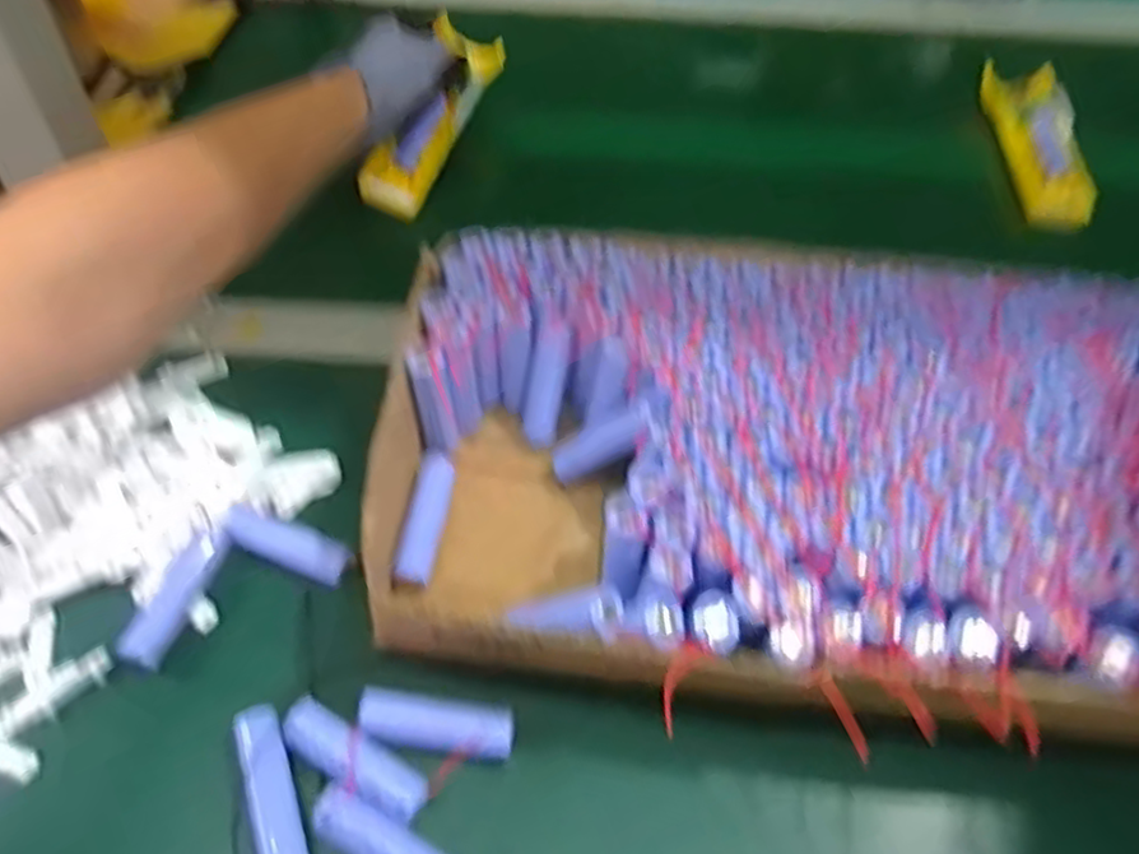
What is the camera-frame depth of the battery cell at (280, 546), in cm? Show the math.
Edges: (227, 516), (347, 570)
Actual size across the line of sight ≈ 6.5 cm
Apparent size = √((347 − 227)² + (570 − 516)²) = 132 px
Focal length ≈ 850 px
Depth = focal length × actual size ÷ apparent size = 850 × 6.5 ÷ 132 = 41.9 cm
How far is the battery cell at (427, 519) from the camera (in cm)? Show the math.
Edges: (443, 452), (408, 585)
Actual size across the line of sight ≈ 6.7 cm
Apparent size = √((443 − 408)² + (585 − 452)²) = 138 px
Depth = focal length × actual size ÷ apparent size = 850 × 6.7 ÷ 138 = 41.3 cm
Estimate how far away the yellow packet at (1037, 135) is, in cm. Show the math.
Edges: (989, 59), (1057, 230)
Actual size across the line of sight ≈ 13.9 cm
Apparent size = √((1057 − 989)² + (230 − 59)²) = 184 px
Depth = focal length × actual size ÷ apparent size = 850 × 13.9 ÷ 184 = 64.2 cm
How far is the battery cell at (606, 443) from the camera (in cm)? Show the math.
Edges: (553, 472), (650, 418)
Actual size across the line of sight ≈ 5.5 cm
Apparent size = √((650 − 553)² + (472 − 418)²) = 111 px
Depth = focal length × actual size ÷ apparent size = 850 × 5.5 ÷ 111 = 42.1 cm
